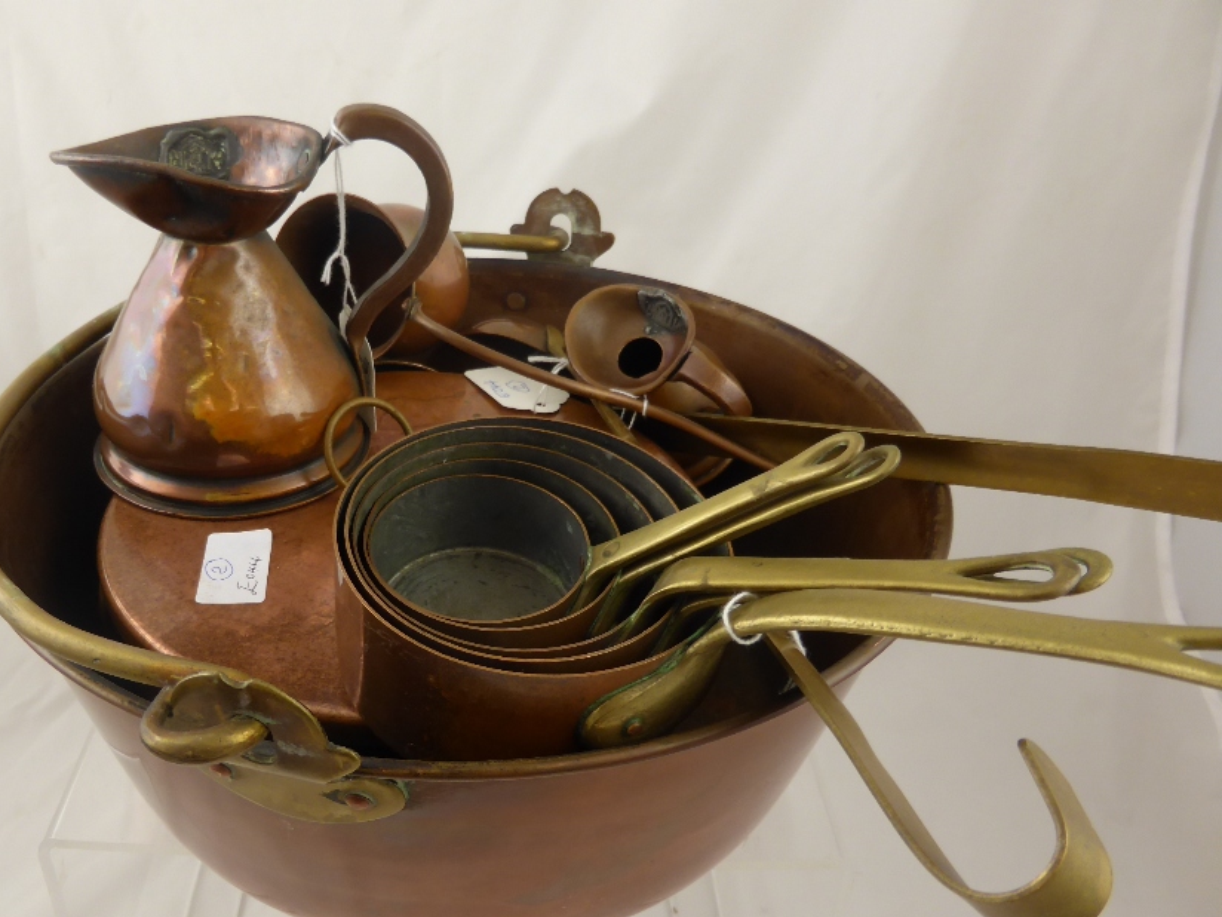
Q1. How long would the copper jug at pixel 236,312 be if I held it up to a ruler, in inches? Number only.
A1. 6.0

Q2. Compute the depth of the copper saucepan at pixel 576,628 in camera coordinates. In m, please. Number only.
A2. 0.445

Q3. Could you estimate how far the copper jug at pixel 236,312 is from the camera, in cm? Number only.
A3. 50.6

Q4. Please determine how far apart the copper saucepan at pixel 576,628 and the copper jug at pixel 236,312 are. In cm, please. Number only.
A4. 17.9

